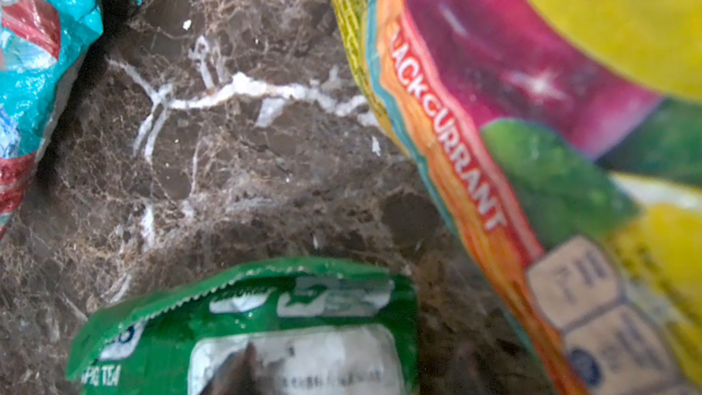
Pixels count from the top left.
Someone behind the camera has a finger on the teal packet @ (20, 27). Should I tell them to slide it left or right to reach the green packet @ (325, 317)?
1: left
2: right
2: right
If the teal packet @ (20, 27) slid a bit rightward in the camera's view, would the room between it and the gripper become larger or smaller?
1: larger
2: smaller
2: smaller
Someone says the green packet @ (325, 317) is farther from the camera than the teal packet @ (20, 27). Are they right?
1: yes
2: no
2: no
